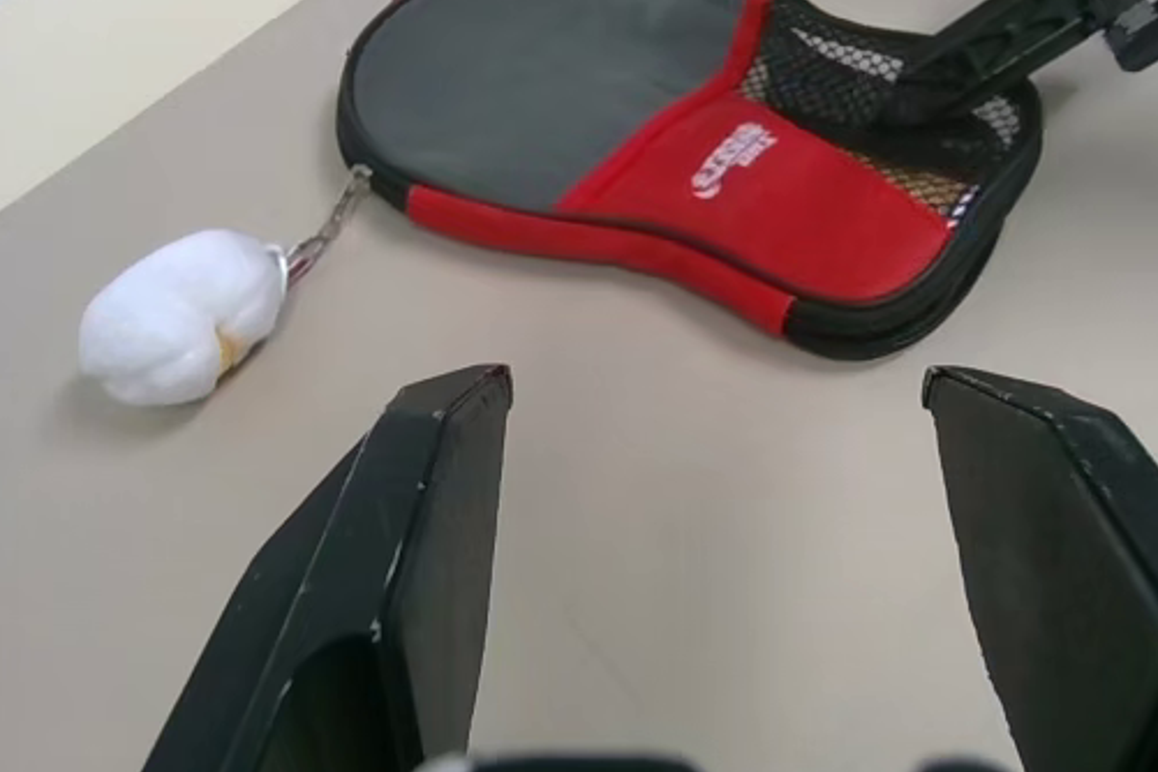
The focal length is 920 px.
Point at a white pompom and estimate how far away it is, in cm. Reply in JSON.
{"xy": [195, 303], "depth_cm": 24.4}
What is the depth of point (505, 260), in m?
0.29
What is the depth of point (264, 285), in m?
0.26
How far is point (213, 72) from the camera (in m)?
0.38
